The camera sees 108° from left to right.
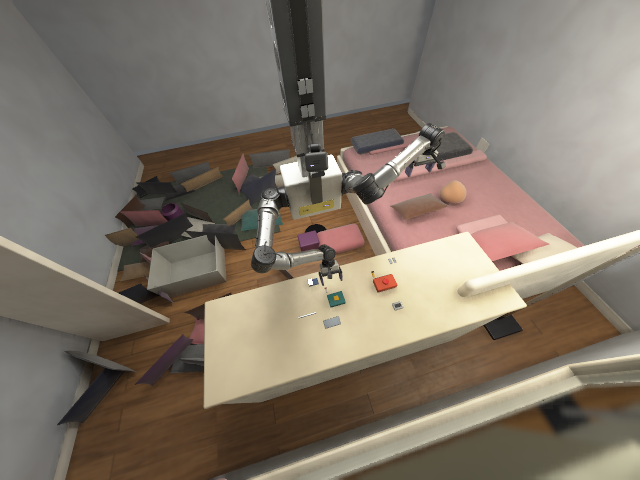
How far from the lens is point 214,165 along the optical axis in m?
3.648

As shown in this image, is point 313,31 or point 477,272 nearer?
point 313,31

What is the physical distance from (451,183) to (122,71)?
14.242ft

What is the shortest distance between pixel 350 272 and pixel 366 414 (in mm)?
1229

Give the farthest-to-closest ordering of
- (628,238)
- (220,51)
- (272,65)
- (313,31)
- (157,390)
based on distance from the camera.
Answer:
(272,65), (220,51), (157,390), (628,238), (313,31)

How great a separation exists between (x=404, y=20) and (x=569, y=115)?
2806 millimetres

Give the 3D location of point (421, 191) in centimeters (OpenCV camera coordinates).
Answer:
(103.9, -49.7, 238.6)

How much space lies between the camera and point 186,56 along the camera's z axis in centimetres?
316.8

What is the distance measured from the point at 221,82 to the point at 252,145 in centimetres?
94.9

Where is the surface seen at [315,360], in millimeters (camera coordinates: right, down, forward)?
(-22, 601, 1162)

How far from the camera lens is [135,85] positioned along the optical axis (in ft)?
10.723

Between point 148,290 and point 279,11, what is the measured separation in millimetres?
2552

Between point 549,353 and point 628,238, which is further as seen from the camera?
point 549,353

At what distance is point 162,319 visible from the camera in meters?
2.190

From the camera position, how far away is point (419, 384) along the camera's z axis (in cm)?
190.0

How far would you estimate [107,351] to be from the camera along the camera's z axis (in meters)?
2.165

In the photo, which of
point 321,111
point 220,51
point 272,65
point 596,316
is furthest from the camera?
point 272,65

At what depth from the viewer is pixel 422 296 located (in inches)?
51.87

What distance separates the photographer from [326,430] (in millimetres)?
1765

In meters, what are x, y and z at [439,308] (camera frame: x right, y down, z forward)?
(0.654, 0.375, 1.275)

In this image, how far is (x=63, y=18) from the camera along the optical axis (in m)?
2.636

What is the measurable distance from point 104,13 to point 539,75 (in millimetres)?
4678

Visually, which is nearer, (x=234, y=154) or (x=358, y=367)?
(x=358, y=367)
